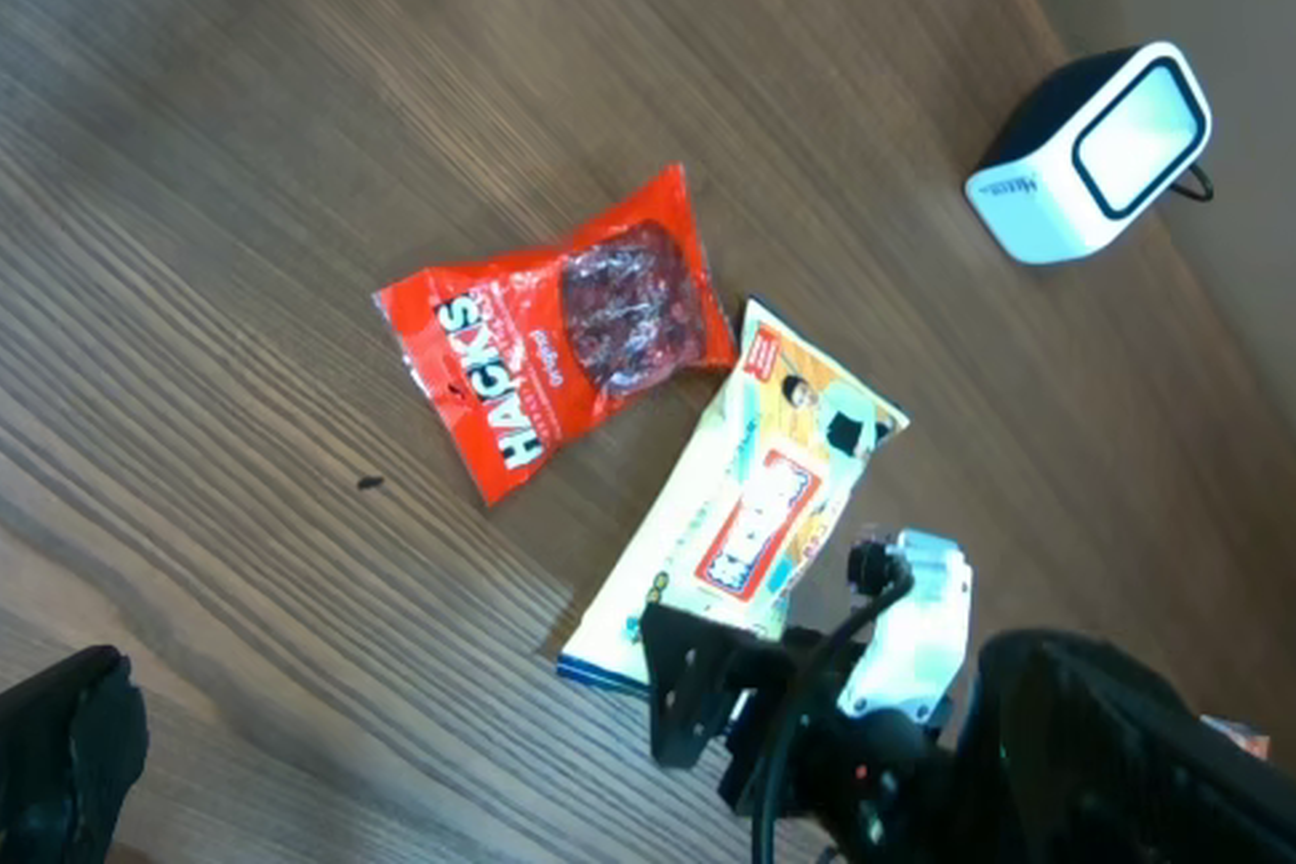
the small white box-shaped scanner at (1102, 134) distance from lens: 51.8 cm
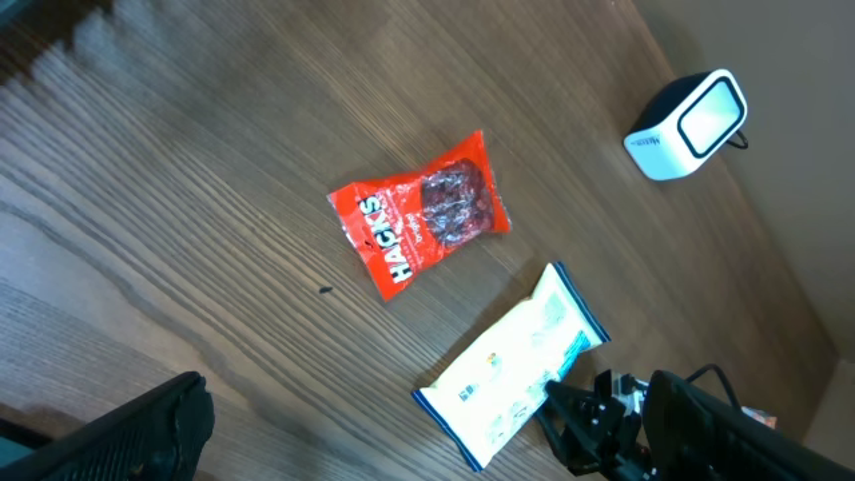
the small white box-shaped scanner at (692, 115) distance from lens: 51.8 cm
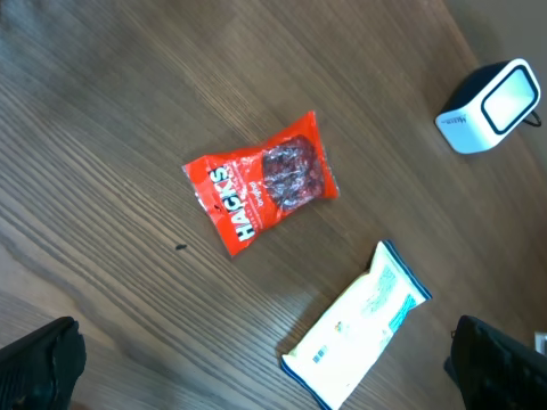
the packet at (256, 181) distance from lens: 41.0 cm
